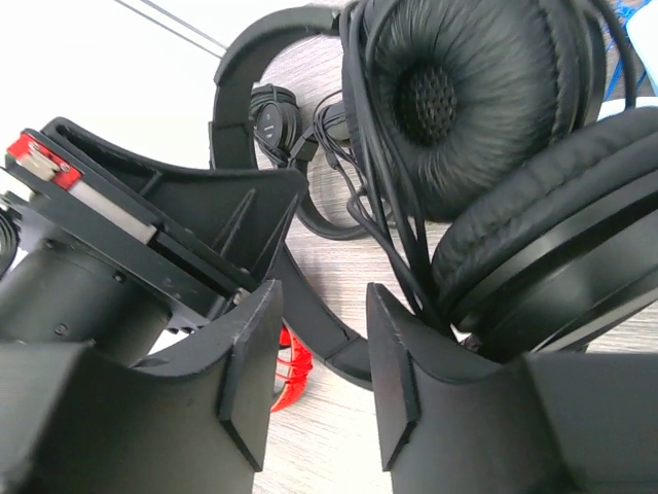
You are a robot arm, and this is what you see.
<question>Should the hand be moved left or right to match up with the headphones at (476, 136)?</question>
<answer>Right.</answer>
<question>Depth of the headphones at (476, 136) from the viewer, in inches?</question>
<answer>3.7 inches.</answer>
